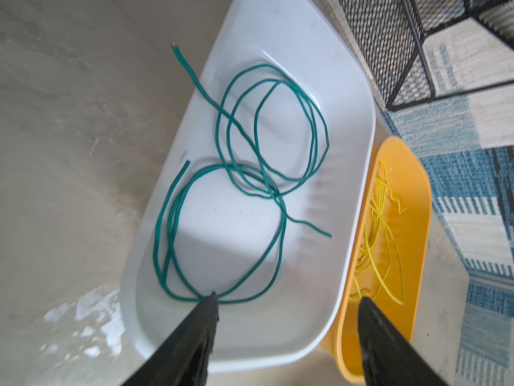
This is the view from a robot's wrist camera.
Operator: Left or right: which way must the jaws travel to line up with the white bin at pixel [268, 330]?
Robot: Left, judging by the image.
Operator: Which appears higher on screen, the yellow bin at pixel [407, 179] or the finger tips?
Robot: The yellow bin at pixel [407, 179] is higher in the picture.
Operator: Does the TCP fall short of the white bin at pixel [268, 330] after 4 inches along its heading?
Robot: no
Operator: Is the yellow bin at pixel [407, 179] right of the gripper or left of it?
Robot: Right, I think.
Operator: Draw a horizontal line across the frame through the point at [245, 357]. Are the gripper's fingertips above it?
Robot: Yes.
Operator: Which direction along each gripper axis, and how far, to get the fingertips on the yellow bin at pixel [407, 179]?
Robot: It's 7.1 inches to the right, 1.8 inches down and 8.8 inches forward in the gripper's frame.
